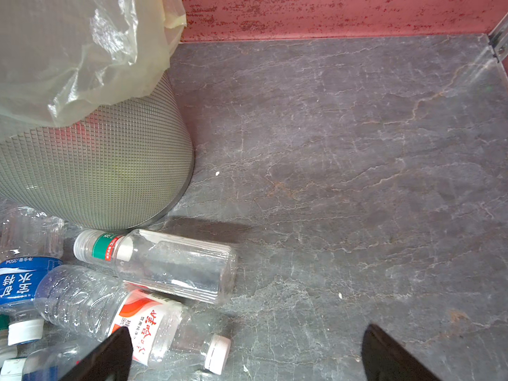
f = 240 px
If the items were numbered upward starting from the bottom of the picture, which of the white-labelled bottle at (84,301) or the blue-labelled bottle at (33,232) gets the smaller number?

the white-labelled bottle

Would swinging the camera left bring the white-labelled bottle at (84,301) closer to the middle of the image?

yes

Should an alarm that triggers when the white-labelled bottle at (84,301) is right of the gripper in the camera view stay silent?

yes

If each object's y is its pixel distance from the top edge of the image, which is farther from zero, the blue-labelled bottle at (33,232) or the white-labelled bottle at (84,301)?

the white-labelled bottle

